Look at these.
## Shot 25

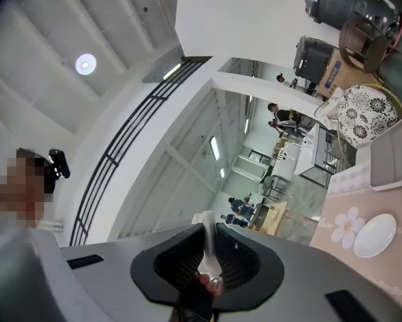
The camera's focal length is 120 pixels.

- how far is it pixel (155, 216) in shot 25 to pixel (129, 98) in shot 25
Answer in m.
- 3.16 metres
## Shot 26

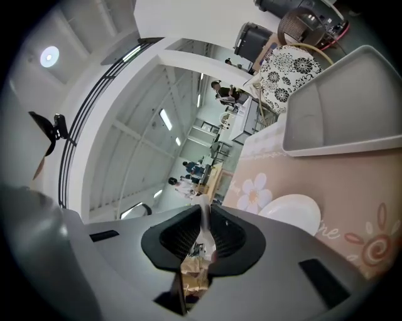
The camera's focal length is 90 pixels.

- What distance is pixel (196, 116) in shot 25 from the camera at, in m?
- 2.34 metres
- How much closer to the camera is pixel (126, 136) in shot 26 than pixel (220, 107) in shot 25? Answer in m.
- 1.30 metres
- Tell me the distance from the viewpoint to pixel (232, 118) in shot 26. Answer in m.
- 3.98 metres
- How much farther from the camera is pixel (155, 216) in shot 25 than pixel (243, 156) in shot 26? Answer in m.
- 1.86 metres
